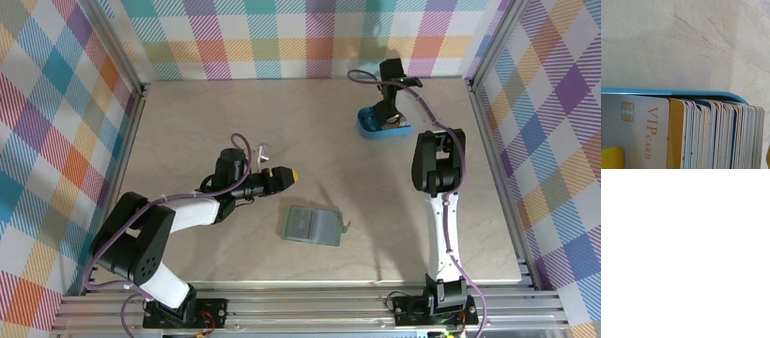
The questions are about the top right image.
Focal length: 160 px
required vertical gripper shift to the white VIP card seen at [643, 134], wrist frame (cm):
up by 2
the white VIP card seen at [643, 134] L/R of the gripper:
left
